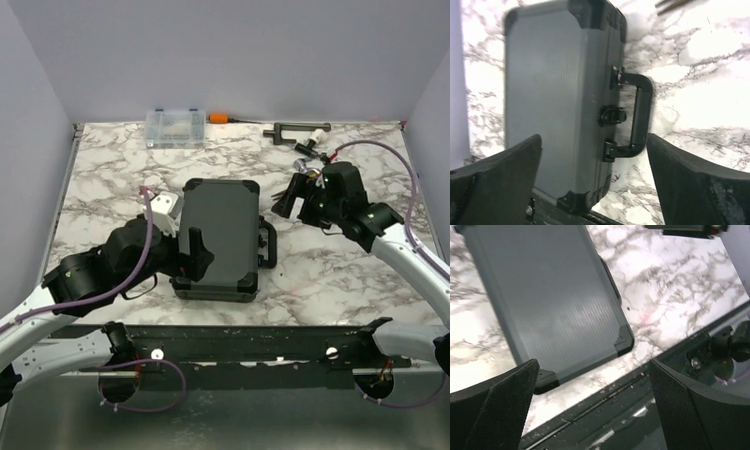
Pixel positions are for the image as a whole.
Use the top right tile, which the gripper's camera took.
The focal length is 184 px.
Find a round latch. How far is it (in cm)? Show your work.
Position in the image: (611, 115)
Edge pixels: (610, 105), (613, 125)
Apparent size = √((613 − 610)² + (125 − 105)²) = 20 px
Physical size ≈ 3.1 cm
Depth = focal length × physical size ÷ apparent size = 184 × 3.1 ÷ 20 = 28.5 cm
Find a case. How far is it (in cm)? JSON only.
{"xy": [548, 94], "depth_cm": 28.7}
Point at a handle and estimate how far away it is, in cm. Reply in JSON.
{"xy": [640, 112], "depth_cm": 29.2}
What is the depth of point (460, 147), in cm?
66.8
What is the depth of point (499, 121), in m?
0.543
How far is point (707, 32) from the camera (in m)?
0.254
